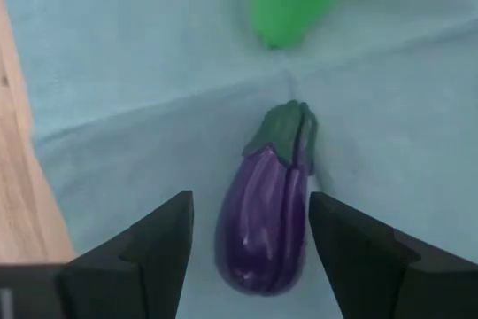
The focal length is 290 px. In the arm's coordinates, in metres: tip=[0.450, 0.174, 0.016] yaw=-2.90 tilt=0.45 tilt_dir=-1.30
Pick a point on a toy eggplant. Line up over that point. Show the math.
Toy eggplant: at (260, 230)
Going straight down, the gripper lands at: (257, 206)
Error right in the image ≈ 0.001 m
Error up in the image ≈ -0.008 m
Image right, in the arm's axes = (cos(yaw), sin(yaw)) = (cos(-2.90), sin(-2.90)) = (-0.971, -0.239)
Image up, in the arm's axes = (-sin(yaw), cos(yaw)) = (0.239, -0.971)
Move = error right × image right + error up × image up = 0.001 × (-0.971, -0.239) + (-0.008) × (0.239, -0.971) = (-0.003, 0.008) m
New position = tip + move = (0.450, 0.174) + (-0.003, 0.008) = (0.447, 0.182) m
Length of the move = √((-0.003)² + 0.008²) = 0.009 m
Lined up to begin with (within 0.02 m)? 0.009 < 0.02, so yes
